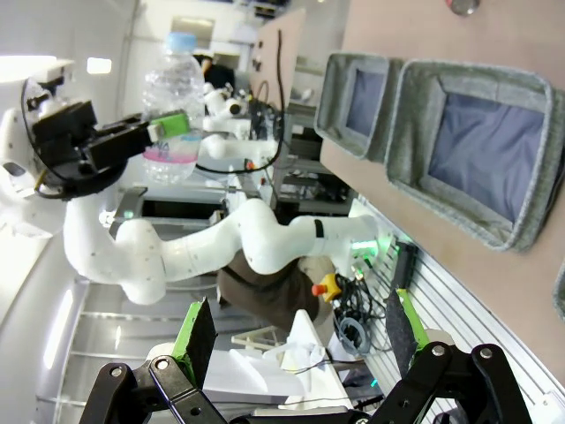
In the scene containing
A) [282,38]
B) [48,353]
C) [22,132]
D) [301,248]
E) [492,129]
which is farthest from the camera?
[48,353]

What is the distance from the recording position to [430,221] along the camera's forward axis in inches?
21.31

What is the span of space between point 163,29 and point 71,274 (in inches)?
171.72

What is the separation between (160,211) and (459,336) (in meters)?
4.703

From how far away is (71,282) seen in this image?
3137mm

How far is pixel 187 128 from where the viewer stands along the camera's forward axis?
1.021 ft

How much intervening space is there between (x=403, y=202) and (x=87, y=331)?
3.688 metres

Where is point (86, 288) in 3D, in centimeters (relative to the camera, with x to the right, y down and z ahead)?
(-246.4, 86.5, 356.1)

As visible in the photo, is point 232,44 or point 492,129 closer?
point 492,129

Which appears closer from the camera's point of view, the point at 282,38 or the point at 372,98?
the point at 372,98

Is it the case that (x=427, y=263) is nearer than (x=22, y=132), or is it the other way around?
(x=22, y=132)

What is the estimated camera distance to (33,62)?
1749 mm

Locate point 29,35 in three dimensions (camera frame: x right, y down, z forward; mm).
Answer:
(-1918, -1412, 1617)

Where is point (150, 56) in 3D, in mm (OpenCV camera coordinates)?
(-2310, -2923, 4933)

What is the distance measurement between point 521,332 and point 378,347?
584mm

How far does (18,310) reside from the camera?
1941mm

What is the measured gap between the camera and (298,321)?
1.169 metres

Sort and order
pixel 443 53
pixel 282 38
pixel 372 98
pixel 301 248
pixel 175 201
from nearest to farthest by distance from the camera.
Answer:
pixel 443 53
pixel 372 98
pixel 301 248
pixel 282 38
pixel 175 201

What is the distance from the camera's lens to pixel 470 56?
16.88 inches

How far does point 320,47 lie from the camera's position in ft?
5.524

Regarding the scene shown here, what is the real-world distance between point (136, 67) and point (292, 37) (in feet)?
14.746

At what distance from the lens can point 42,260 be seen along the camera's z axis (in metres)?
2.507

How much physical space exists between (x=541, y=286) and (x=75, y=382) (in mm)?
3555
